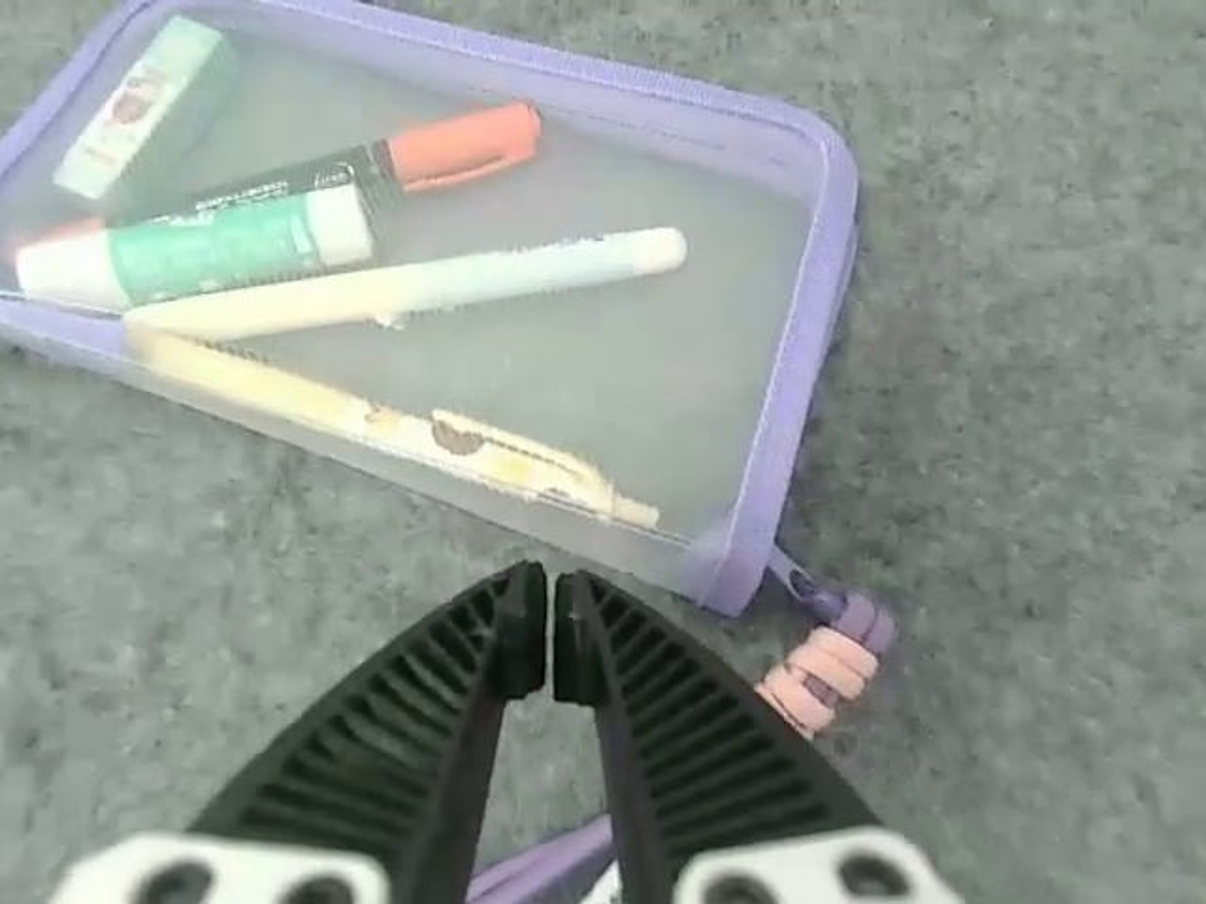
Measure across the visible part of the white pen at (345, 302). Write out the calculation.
True span ≈ 14.1 cm
Opposite edges: (151, 331), (686, 253)
Apparent span = √((686 - 151)² + (331 - 253)²) = 541 px
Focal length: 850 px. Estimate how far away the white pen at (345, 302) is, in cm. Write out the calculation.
Depth = focal length · true span / apparent span = 850 · 14.1 / 541 = 22.2 cm
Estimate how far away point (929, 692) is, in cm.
19.7
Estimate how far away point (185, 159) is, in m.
0.240
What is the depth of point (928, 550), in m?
0.207
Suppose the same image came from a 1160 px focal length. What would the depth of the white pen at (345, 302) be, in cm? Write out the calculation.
Depth = focal length · true span / apparent span = 1160 · 14.1 / 541 = 30.2 cm
